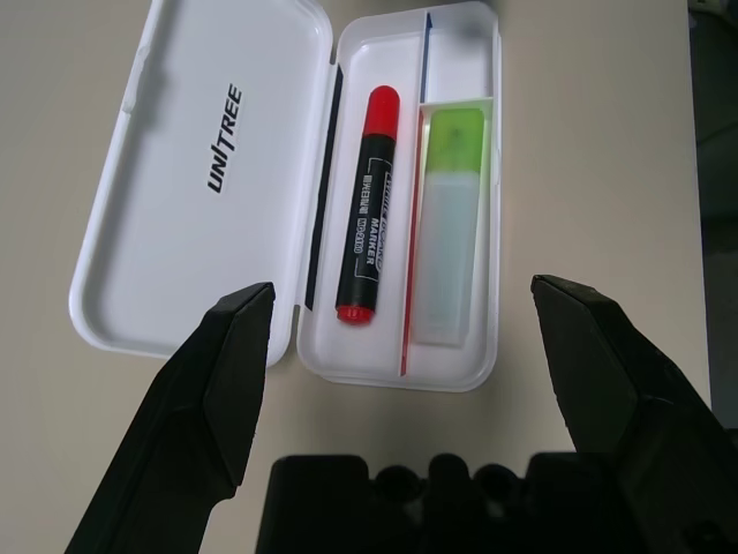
(1) Is the whitish highlighter @ 446,231 more than 1cm in width?
Solution: Yep.
(2) distance the whitish highlighter @ 446,231 and the red marker @ 367,221
Solution: 3.7cm.
(3) What distance separates the whitish highlighter @ 446,231 from the camera?
Solution: 20.8cm.
(4) Along the viewing direction, how far away is the red marker @ 367,221?
Solution: 21.0cm.
